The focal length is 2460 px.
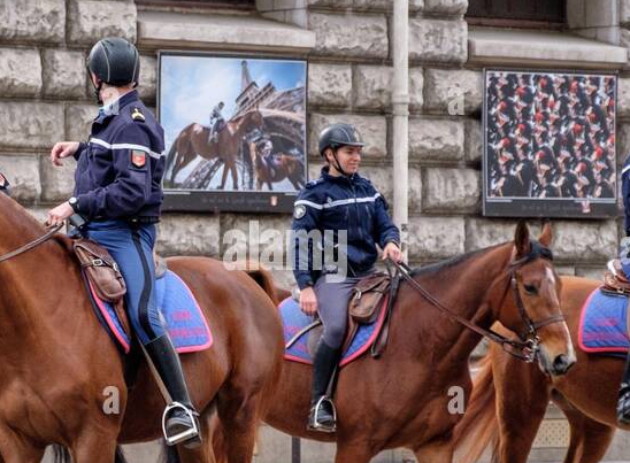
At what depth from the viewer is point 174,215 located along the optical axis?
898 inches

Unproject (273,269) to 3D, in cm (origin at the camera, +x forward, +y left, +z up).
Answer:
(2323, 40, -36)

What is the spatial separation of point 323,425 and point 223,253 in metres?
8.81

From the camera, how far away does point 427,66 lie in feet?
80.0

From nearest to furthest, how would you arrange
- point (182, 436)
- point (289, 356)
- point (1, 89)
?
point (182, 436)
point (289, 356)
point (1, 89)

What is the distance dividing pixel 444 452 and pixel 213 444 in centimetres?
135

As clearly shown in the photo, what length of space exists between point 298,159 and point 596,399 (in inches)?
340

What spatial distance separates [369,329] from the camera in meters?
14.3

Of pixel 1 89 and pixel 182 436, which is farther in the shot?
pixel 1 89

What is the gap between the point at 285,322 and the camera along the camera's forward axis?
49.2ft

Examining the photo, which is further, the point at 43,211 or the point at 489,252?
the point at 43,211

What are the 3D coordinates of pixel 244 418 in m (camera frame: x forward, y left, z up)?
(13.87, 0.40, -1.06)

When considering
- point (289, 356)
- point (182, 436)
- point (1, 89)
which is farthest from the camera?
point (1, 89)

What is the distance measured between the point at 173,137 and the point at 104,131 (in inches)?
401

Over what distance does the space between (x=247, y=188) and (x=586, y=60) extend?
4.22 metres

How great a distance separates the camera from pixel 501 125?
2487 centimetres

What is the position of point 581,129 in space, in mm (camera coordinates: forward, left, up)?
(25391, -2741, 1053)

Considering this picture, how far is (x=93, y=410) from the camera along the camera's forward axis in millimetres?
12107

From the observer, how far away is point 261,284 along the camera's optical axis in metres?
14.4

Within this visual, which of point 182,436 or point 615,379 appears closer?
point 182,436

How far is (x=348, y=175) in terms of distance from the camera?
1497cm

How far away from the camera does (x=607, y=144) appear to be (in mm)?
25515

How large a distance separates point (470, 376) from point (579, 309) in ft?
3.21
